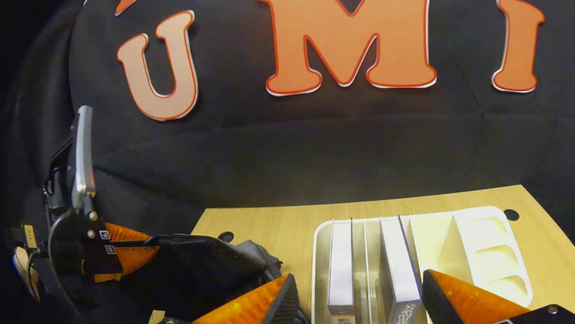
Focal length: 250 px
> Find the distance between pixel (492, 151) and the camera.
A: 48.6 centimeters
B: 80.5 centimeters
A
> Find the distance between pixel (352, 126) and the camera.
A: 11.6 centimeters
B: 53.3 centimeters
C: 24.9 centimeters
B
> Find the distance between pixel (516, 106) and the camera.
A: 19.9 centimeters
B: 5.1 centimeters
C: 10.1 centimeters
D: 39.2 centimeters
D
